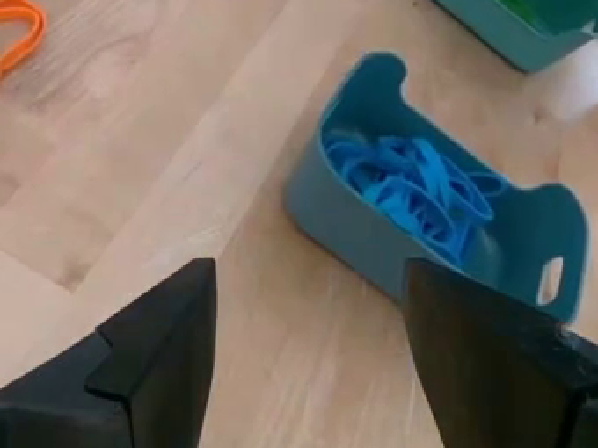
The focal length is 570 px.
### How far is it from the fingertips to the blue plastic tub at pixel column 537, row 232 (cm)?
Estimated at 26.3 centimeters.

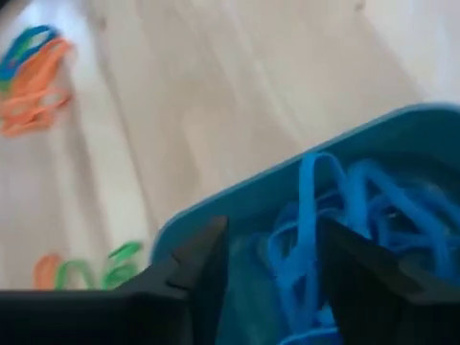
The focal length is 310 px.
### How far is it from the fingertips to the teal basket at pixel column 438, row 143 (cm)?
Estimated at 7.3 centimeters.

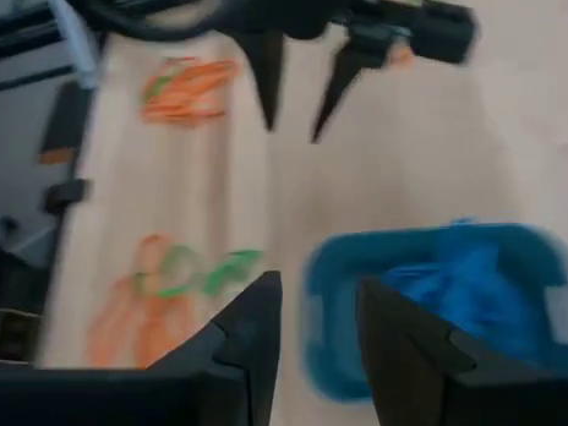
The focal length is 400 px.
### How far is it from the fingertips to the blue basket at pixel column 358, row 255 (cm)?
Estimated at 17.5 centimeters.

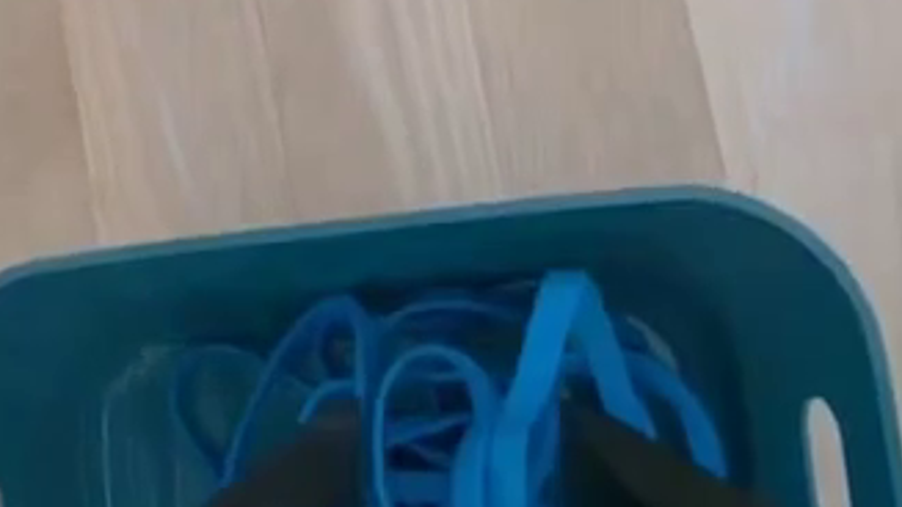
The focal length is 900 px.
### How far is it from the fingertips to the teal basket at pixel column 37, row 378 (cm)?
Estimated at 9.7 centimeters.

